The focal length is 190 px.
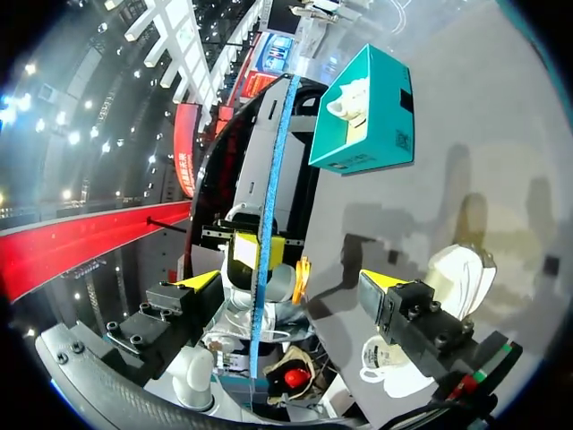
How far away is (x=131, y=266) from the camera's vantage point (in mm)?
4825

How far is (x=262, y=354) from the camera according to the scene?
9.111ft

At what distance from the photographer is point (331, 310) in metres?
0.561

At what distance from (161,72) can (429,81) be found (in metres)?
7.518

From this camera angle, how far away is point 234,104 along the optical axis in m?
6.376

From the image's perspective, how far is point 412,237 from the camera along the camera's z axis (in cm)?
32.6

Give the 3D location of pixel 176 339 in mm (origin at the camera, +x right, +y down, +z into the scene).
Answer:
(-48, 56, 55)

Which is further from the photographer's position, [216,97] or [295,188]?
[216,97]

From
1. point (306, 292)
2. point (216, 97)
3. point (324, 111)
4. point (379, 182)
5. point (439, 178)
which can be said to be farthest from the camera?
point (216, 97)

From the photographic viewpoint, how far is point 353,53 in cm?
256.7

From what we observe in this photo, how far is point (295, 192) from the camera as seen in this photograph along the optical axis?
8.625 ft

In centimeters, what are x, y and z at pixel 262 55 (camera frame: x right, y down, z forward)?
(-107.8, -626.6, 602.4)

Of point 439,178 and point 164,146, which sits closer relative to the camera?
point 439,178

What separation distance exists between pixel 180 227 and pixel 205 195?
5.131m

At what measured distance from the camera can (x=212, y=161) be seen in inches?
95.66

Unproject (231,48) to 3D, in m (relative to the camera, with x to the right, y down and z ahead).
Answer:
(-2.509, -6.915, 5.897)

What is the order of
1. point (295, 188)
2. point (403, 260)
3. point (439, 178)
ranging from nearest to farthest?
point (439, 178) → point (403, 260) → point (295, 188)

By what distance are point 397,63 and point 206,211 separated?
266.4 cm

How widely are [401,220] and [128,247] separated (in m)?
7.380

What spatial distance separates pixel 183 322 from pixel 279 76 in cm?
322.8

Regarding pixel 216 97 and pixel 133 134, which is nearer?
pixel 133 134

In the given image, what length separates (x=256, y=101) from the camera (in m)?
2.446

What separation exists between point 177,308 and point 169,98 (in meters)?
7.802
